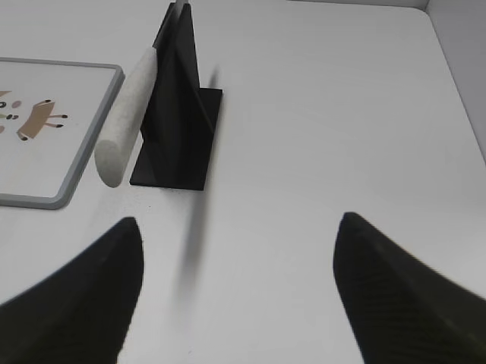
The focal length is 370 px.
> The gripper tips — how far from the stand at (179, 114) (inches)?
10.8
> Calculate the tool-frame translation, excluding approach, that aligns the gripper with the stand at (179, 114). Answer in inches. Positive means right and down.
[-2.2, 1.3]
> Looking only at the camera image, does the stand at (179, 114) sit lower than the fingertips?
no
